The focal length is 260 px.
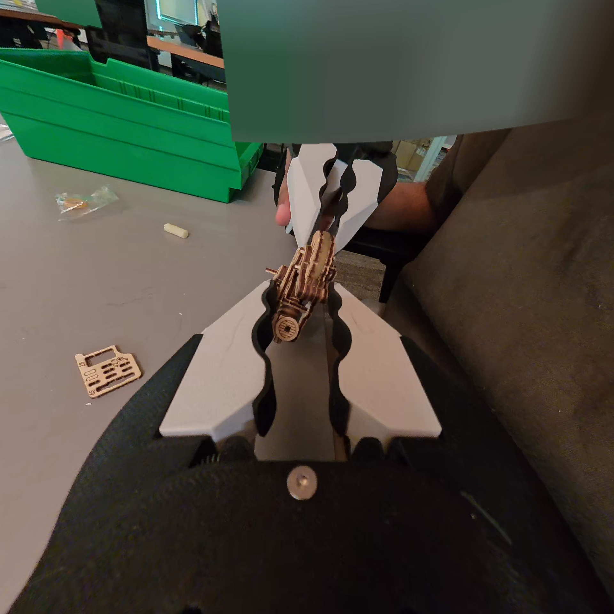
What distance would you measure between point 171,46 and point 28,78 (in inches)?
50.45

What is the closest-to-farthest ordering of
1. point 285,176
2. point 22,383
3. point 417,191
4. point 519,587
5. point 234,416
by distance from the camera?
1. point 519,587
2. point 234,416
3. point 22,383
4. point 285,176
5. point 417,191

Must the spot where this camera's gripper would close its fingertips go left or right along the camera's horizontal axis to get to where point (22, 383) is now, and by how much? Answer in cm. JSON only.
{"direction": "left", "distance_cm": 17.2}

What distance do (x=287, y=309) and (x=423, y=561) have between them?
0.103m

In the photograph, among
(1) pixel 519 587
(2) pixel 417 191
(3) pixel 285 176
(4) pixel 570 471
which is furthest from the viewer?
(2) pixel 417 191

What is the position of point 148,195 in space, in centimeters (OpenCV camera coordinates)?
(-21.1, -14.9, 34.3)

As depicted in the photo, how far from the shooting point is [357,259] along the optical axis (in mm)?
1770

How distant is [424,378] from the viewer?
7.8cm

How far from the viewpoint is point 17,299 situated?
19.5 cm

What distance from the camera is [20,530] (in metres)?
0.116

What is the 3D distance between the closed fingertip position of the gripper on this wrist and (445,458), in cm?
11.1

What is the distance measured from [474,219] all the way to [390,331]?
0.504 ft

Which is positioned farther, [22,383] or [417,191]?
[417,191]

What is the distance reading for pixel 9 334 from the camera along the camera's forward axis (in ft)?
0.575

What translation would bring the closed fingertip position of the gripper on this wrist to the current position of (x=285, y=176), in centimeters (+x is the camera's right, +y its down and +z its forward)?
(-1.9, -9.9, 7.1)

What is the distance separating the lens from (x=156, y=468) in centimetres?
5.6

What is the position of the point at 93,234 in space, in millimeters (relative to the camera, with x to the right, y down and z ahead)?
(-219, -74, 264)

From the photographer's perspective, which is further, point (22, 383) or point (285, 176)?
point (285, 176)

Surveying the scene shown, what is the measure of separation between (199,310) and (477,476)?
0.718 feet

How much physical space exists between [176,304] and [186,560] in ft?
0.694

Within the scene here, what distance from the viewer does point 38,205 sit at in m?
0.277

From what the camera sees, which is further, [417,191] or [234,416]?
[417,191]

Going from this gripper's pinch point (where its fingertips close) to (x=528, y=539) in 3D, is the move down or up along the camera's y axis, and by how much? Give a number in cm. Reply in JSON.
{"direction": "down", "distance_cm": 5.6}

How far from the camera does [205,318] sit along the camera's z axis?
0.222 metres

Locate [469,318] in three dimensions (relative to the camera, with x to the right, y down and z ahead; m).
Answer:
(0.107, 0.007, 0.169)

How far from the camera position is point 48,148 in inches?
13.00

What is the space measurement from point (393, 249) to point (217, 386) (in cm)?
31.7
